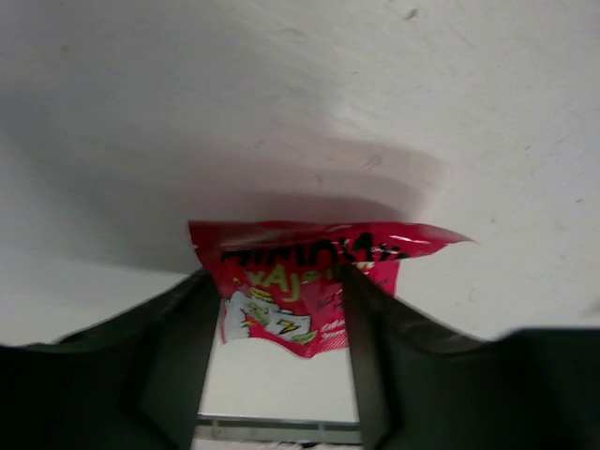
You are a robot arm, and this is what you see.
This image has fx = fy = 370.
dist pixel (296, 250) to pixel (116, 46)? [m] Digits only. 0.079
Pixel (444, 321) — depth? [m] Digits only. 0.201
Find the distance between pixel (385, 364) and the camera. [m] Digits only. 0.076
